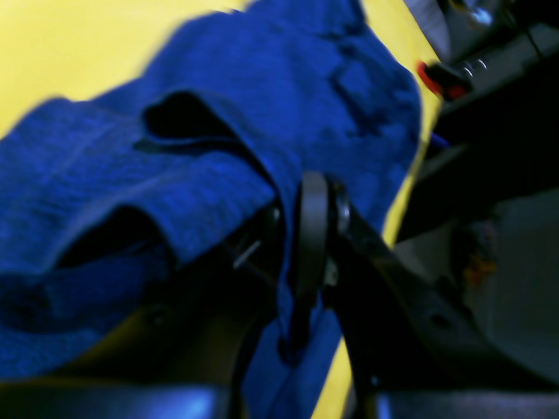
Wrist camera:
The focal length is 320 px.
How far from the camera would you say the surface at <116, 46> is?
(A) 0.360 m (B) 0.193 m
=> B
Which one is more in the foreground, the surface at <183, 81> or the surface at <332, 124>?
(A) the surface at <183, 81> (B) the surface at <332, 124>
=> A
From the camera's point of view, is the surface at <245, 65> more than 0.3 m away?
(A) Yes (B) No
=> B
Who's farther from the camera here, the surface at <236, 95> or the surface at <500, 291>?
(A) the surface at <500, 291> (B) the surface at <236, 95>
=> A
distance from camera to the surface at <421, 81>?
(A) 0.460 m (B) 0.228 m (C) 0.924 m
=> A
